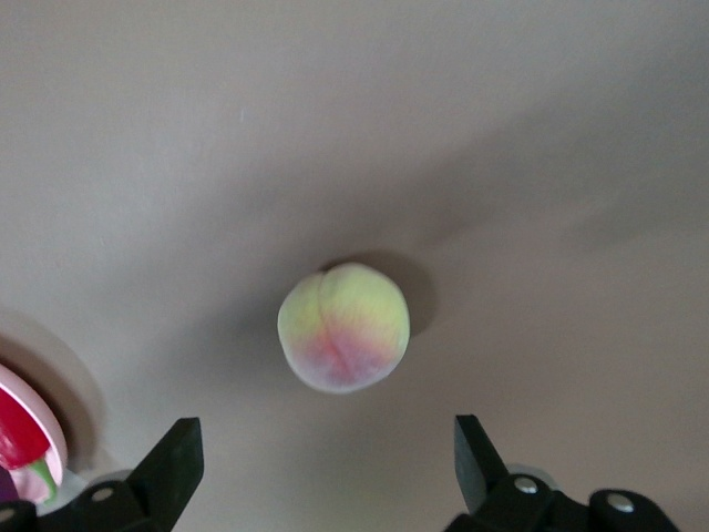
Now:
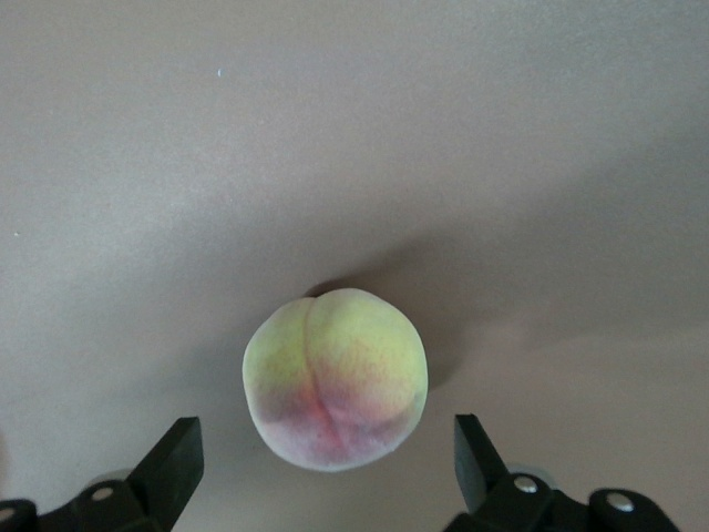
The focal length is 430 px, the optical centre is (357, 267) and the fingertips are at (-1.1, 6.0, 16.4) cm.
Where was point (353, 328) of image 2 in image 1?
[352, 293]
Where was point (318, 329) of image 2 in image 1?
[327, 295]
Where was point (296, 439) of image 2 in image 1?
[317, 368]
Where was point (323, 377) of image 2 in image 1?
[333, 327]
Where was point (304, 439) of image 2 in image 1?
[322, 368]
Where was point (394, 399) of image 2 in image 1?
[383, 338]
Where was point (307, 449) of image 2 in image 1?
[325, 375]
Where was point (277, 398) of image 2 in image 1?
[303, 342]
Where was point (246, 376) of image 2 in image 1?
[281, 329]
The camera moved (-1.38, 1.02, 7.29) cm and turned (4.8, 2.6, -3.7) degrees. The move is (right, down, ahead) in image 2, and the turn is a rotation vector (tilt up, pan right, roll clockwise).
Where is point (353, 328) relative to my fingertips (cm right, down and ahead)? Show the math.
Same point in image 1: (352, 293)
Lens distortion: small
Corrected for the turn = (352, 293) rotated by (-4.8, -2.6, 3.7) degrees = (329, 328)
Disparity in x = 329 - 353 = -24 px
Pixels from centre = 329 - 357 = -28 px
Depth = (focal length · move right - pixels from centre · move ahead) / disparity = (430 · (-1.38) - (-28) · 7.29) / (-24) = (-593.4 - (-204.12)) / (-24) = -389.28 / (-24) = 16.2 cm
Right of the camera = (x - centre x) · depth / focal length = (353 - 357) · 16.2 / 430 = -0.2 cm
Down from the camera = (y - centre y) · depth / focal length = (328 - 267) · 16.2 / 430 = 2.3 cm
Offset = (right, down, depth) - fingertips = (-0.2, 2.3, 16.2) - (-1.1, 6.0, 16.4) = (0.9, -3.7, -0.2) cm
Is that point where the fingertips would close? no
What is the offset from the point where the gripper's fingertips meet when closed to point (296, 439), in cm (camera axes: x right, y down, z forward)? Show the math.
Same point in image 1: (317, 368)
Lens distortion: small
Corrected for the turn = (317, 368) rotated by (-4.8, -2.6, 3.7) degrees = (288, 404)
Disparity in y = 404 - 439 = -35 px
Pixels from centre = 404 - 267 = 137 px
Depth = (focal length · move down - pixels from centre · move ahead) / disparity = (430 · 1.02 - 137 · 7.29) / (-35) = (438.6 - 998.73) / (-35) = -560.13 / (-35) = 16.0 cm
Right of the camera = (x - centre x) · depth / focal length = (296 - 357) · 16.0 / 430 = -2.3 cm
Down from the camera = (y - centre y) · depth / focal length = (439 - 267) · 16.0 / 430 = 6.4 cm
Offset = (right, down, depth) - fingertips = (-2.3, 6.4, 16.0) - (-1.1, 6.0, 16.4) = (-1.2, 0.4, -0.4) cm
Is that point where the fingertips would close? yes
